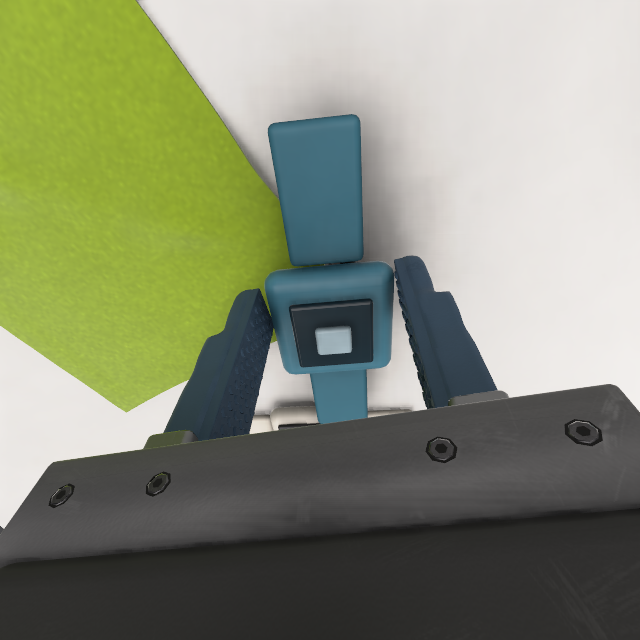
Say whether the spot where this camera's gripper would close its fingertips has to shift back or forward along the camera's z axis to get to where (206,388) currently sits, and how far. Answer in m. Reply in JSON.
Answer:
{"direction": "back", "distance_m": 0.047}

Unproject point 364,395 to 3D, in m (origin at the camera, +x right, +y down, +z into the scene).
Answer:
(0.023, 0.039, 0.193)

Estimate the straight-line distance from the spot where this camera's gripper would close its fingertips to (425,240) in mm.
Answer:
49

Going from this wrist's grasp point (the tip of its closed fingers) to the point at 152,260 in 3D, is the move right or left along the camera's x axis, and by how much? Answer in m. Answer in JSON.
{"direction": "left", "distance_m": 0.082}

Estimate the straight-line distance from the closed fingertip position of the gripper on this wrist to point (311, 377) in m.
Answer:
0.050

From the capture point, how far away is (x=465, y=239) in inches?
6.41

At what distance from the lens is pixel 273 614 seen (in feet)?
0.153

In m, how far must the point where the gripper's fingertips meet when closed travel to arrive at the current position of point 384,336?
0.029

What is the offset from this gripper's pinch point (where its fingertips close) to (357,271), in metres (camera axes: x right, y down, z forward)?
(0.010, -0.007, -0.017)

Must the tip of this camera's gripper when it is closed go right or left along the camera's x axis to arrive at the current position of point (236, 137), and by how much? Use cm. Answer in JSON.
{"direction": "left", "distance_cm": 3.6}

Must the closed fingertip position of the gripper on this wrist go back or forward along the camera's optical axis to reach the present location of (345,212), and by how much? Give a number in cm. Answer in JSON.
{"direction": "back", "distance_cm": 2.6}

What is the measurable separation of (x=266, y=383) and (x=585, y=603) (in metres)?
0.189

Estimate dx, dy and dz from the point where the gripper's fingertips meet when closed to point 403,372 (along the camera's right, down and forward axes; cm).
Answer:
(4.2, 4.0, 5.5)

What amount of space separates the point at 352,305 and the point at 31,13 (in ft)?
0.477

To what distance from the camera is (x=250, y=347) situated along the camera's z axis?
0.131 m

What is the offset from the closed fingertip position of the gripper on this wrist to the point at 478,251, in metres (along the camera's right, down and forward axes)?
(0.066, -0.020, 0.011)

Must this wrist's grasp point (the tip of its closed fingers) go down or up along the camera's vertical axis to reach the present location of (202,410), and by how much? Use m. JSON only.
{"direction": "down", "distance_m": 0.035}

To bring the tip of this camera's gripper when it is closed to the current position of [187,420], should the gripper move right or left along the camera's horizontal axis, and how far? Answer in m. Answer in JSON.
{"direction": "left", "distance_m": 0.039}

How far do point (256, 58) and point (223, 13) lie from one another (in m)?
0.015

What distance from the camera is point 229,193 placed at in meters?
0.153
